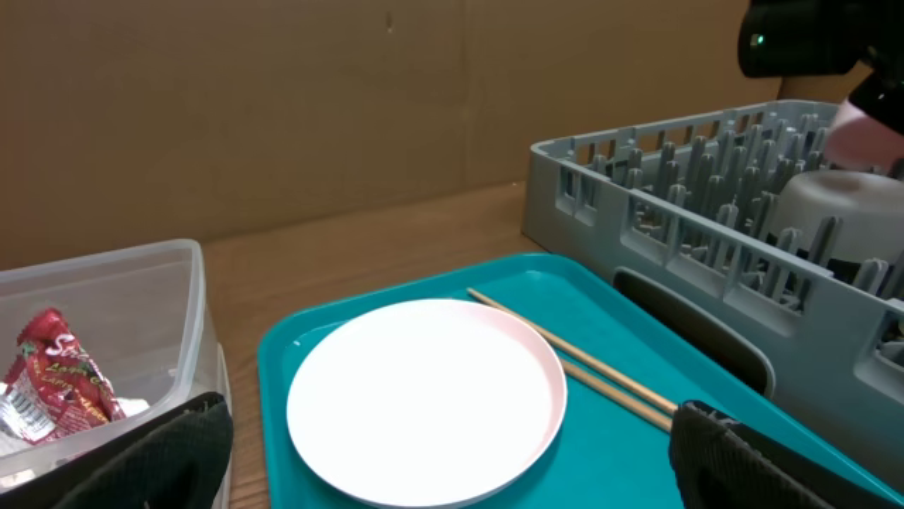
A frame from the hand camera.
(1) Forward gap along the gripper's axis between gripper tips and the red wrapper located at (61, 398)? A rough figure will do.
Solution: About 11 centimeters, forward only.
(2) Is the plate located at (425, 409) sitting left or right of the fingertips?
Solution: Confirmed: left.
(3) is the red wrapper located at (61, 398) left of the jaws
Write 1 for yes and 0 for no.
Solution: 1
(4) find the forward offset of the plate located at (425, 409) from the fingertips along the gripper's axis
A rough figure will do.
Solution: It's 16 centimeters.
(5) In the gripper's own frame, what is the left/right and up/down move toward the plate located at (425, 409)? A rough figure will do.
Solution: The in-plane displacement from the gripper axis to the plate located at (425, 409) amounts to 2 centimeters to the left and 16 centimeters down.
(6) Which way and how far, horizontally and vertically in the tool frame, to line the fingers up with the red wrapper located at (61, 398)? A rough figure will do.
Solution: Go 21 centimeters to the left and 10 centimeters down.
